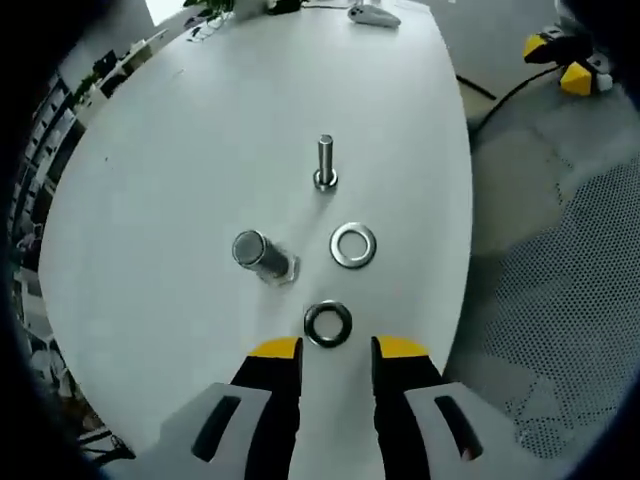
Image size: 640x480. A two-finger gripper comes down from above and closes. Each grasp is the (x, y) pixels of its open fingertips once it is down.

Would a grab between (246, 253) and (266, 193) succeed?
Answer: No

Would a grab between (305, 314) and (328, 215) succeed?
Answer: No

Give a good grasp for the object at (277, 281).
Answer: [[248, 288], [284, 232]]

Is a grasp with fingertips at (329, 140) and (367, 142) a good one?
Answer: No

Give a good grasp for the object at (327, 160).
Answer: [[305, 163], [346, 162]]

